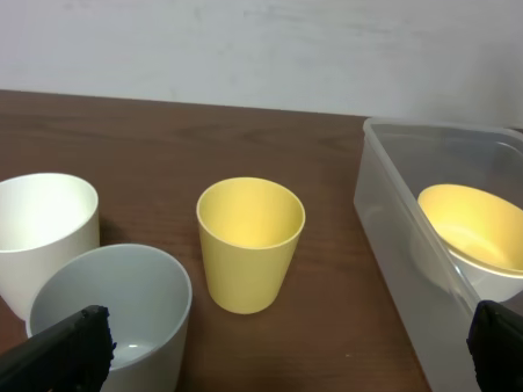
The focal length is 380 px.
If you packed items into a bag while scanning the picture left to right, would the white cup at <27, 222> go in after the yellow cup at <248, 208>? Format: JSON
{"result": "no"}
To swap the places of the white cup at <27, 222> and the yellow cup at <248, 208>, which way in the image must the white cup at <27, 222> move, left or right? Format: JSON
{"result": "right"}
